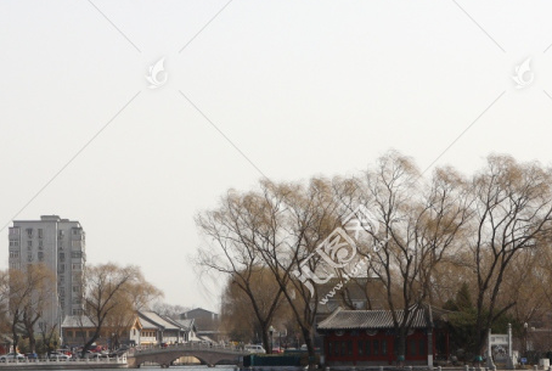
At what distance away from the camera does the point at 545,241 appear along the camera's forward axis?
77.9m

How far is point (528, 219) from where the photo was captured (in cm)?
7789

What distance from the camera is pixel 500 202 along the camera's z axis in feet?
258

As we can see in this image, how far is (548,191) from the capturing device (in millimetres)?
77183

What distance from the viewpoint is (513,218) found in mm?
78140
